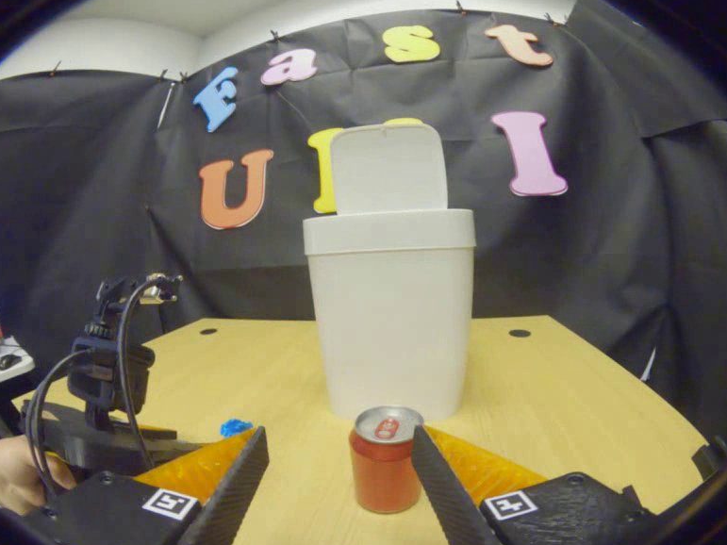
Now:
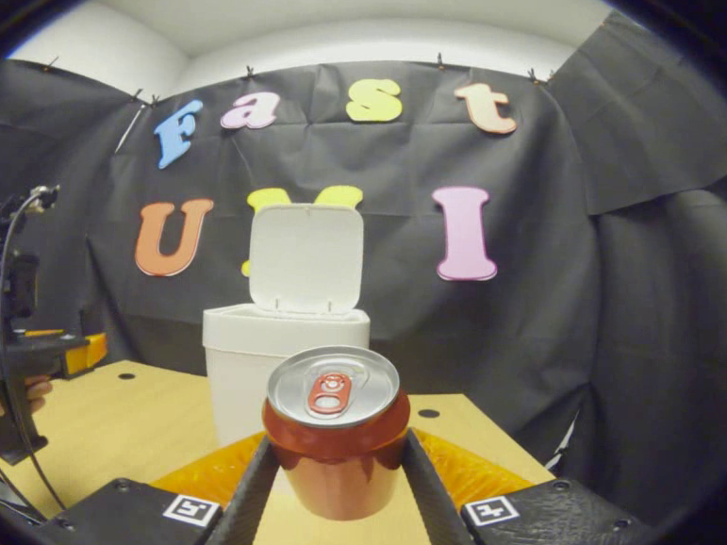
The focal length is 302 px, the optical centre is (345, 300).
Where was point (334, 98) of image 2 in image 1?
[370, 46]
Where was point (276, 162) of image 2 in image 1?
[329, 106]
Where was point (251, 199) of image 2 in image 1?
[312, 141]
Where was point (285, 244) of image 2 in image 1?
[365, 164]
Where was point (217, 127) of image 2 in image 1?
[259, 86]
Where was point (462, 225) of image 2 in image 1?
[526, 146]
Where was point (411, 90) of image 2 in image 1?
[443, 33]
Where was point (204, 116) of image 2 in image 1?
[241, 79]
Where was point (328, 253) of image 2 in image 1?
[411, 167]
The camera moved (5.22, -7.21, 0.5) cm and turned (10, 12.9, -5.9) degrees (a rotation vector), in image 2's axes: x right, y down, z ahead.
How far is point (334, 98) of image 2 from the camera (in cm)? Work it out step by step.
In image 1: (370, 46)
Lens distortion: too large to triangulate
Estimated depth: about 83.7 cm
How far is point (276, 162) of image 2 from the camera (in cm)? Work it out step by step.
In image 1: (329, 106)
Lens distortion: too large to triangulate
Estimated depth: about 85.2 cm
